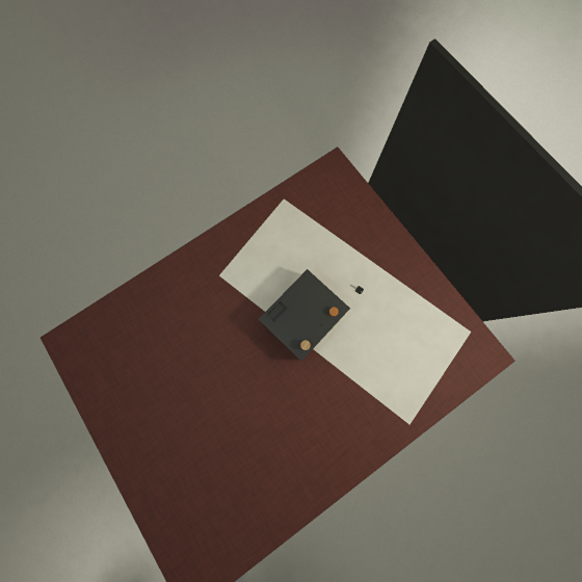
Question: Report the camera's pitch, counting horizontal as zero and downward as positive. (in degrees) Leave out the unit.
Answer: 79

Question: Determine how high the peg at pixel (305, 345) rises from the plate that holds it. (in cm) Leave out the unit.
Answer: 2

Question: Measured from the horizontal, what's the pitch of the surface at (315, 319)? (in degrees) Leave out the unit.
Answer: 0

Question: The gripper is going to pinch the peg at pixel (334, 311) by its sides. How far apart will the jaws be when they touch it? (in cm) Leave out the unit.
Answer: 2

